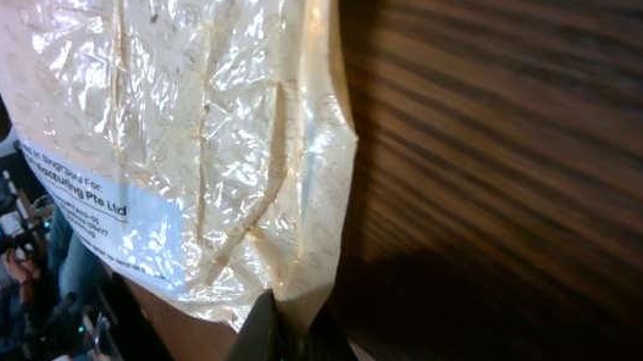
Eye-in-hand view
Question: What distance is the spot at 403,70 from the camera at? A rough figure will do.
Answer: 6 centimeters

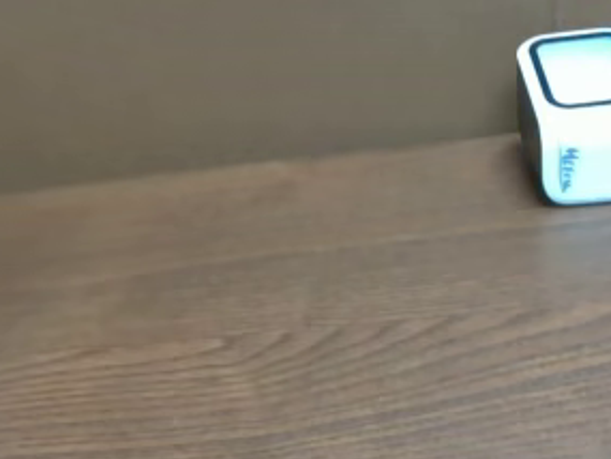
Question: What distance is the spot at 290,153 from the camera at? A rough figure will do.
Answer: 64 centimeters

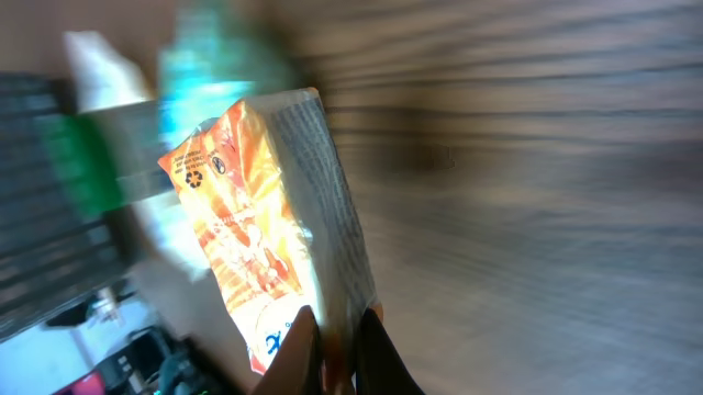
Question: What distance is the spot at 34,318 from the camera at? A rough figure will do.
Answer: 51 centimeters

